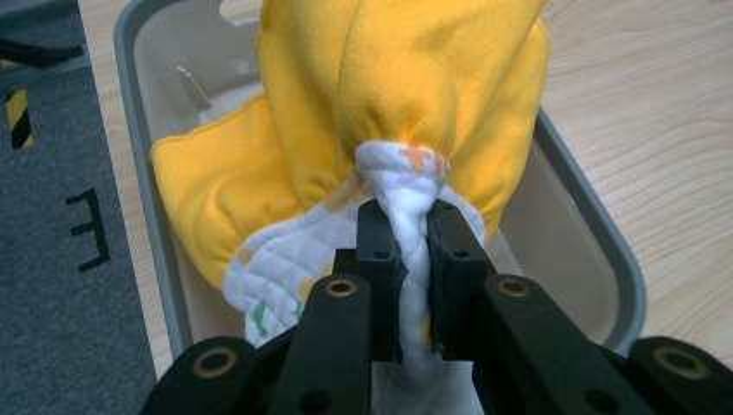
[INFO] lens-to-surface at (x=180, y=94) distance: 25.4 cm.
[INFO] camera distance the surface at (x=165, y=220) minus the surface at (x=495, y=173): 5.7 cm.
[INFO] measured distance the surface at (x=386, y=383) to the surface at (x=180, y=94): 24.4 cm.
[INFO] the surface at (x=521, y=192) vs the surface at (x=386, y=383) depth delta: 13.1 cm.
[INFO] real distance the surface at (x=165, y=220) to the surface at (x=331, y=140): 9.7 cm.
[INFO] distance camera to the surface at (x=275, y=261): 12.7 cm.
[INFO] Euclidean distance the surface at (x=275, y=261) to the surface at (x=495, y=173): 7.6 cm.
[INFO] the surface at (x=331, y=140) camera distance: 12.2 cm.
